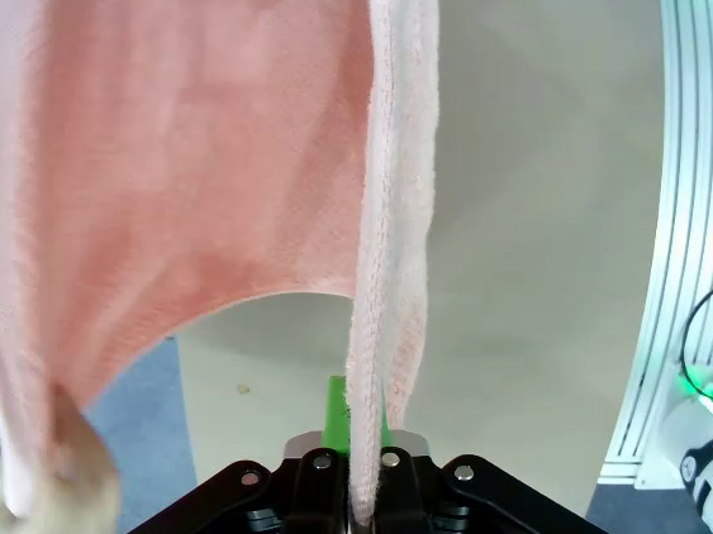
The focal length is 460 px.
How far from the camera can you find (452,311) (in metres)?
0.510

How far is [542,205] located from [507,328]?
144 millimetres

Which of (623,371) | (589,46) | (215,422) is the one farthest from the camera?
(215,422)

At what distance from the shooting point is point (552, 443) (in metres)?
0.515

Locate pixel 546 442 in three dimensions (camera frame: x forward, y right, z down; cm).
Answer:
(51.7, 24.0, 22.0)

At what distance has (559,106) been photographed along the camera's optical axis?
43.6 cm

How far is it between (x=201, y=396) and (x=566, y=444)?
0.504 m

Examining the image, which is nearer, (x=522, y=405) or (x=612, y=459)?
(x=522, y=405)

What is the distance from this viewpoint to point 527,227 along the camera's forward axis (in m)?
0.472

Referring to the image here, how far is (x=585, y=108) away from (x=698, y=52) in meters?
0.294

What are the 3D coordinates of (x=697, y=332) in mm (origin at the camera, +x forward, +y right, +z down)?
(569, 528, 97)

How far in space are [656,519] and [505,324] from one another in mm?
1922

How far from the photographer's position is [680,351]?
1.891ft

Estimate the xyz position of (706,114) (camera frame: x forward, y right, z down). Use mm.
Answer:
(501, 503, -225)

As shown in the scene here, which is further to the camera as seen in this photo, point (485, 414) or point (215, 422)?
point (215, 422)

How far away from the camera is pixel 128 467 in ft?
6.401

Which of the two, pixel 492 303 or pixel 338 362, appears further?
pixel 338 362

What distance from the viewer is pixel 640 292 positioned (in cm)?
45.5

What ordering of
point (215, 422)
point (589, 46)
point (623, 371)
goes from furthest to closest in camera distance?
point (215, 422) → point (623, 371) → point (589, 46)

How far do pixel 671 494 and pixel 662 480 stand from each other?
4.556 feet

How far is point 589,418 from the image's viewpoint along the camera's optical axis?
0.498 m

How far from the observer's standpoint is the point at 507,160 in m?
0.462

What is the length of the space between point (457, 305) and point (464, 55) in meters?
0.277
